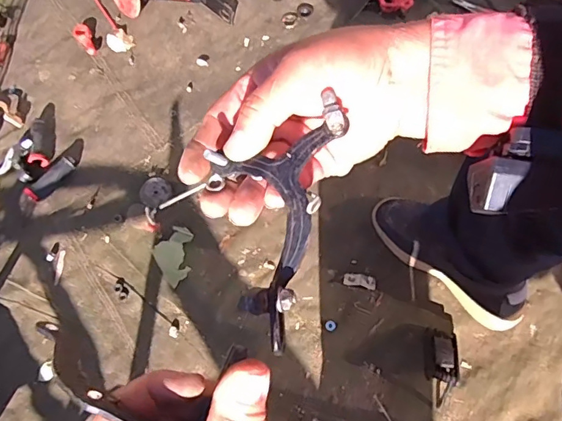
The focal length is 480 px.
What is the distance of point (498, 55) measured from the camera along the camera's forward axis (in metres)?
0.257

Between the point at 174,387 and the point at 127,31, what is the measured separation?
0.994 meters

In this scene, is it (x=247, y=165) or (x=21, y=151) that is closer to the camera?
(x=247, y=165)

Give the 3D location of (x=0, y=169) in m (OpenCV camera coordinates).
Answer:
(-0.531, -0.078, 0.901)

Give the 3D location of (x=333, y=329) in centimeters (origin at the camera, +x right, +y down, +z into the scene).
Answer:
(8.3, 18.7, 74.9)

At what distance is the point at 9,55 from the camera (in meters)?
1.036

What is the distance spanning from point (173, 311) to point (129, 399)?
58.6cm

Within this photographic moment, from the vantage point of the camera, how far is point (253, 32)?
1.021 meters

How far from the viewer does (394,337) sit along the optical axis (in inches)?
28.95

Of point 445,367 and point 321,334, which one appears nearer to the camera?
point 445,367

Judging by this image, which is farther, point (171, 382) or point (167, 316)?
point (167, 316)

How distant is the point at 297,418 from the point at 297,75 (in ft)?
1.931

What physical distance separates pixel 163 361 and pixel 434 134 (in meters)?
0.616

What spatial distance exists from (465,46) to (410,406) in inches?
23.04

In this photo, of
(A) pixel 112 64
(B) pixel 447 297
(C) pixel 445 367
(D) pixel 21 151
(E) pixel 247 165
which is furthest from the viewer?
(A) pixel 112 64

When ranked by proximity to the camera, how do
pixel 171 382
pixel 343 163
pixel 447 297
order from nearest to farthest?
1. pixel 171 382
2. pixel 343 163
3. pixel 447 297

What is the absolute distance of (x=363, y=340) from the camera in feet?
2.426

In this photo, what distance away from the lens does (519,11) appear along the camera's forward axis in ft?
0.886

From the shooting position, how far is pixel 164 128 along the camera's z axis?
36.71 inches

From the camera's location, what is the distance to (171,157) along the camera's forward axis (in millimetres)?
911

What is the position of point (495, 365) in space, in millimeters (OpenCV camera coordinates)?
(317, 229, 703)

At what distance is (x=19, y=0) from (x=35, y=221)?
22.89 inches

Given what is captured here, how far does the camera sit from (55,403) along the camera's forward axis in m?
0.731
